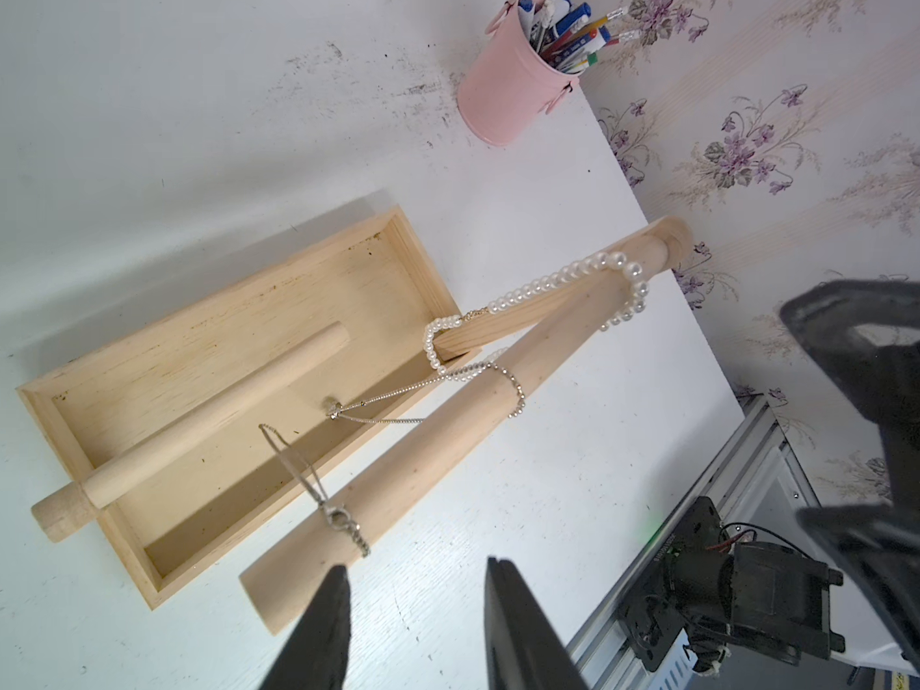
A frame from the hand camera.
Taken left-right from the claw, the jewelry display stand at x=212, y=302 is located 155 mm to the left.
The camera is separated from the jewelry display stand at x=212, y=302 by 320 mm.
